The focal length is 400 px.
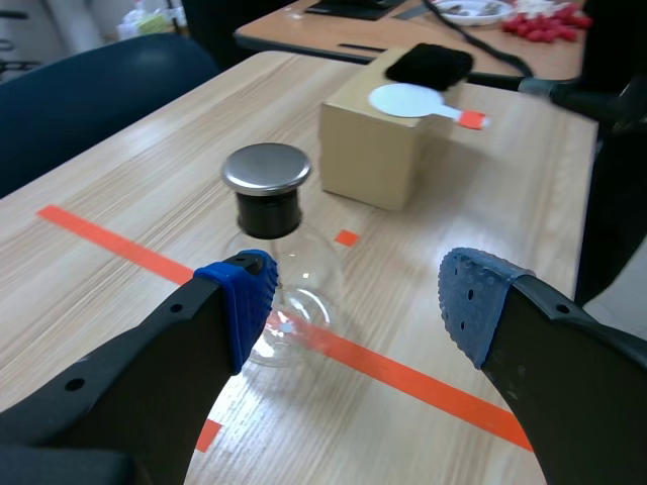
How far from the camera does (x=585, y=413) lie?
3.16 inches

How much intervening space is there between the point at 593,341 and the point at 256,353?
0.264 m

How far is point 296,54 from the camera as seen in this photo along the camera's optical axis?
0.763 m

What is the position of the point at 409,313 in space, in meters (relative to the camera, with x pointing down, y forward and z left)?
(0.053, 0.334, -0.070)

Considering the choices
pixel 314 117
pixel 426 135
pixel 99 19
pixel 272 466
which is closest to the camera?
pixel 272 466

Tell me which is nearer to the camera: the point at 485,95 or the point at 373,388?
the point at 373,388

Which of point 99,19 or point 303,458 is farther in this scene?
point 99,19

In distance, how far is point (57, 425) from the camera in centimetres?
6.1

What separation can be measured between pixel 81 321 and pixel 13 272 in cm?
10.9

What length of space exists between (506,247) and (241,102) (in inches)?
17.84

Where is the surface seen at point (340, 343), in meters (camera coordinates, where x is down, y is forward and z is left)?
(0.073, 0.316, -0.011)

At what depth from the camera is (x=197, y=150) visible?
1.737ft

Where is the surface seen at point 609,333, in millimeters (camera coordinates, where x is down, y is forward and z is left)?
(16, 76, -55)

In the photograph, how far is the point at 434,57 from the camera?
425mm

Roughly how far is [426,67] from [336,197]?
16.5 cm

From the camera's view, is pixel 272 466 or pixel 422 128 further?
pixel 422 128

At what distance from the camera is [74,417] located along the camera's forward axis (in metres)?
0.062

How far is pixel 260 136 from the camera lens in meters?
0.547

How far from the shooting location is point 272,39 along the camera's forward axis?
0.812 m

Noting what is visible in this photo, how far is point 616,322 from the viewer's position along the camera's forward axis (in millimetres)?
1194

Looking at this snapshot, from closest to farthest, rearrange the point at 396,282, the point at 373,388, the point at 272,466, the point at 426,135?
the point at 272,466 → the point at 373,388 → the point at 396,282 → the point at 426,135

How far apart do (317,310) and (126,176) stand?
0.317 m

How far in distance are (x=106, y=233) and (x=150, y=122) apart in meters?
0.248
